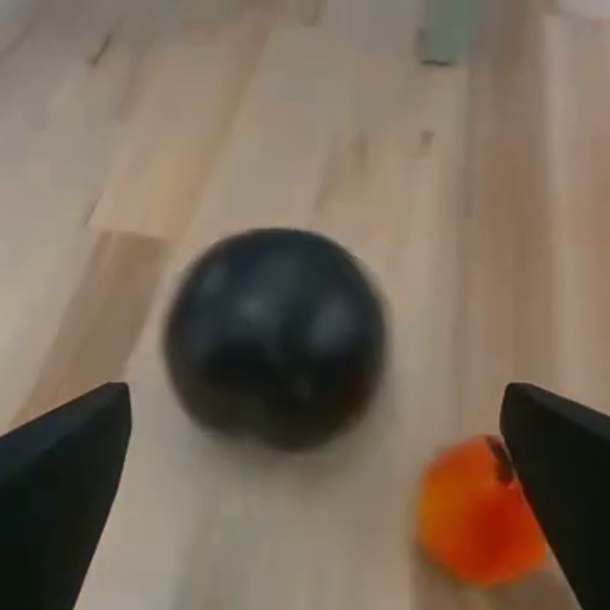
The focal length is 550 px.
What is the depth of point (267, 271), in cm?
12.6
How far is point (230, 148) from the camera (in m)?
0.22
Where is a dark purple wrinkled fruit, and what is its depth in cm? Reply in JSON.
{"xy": [276, 337], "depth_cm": 12.0}
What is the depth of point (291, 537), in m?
0.14
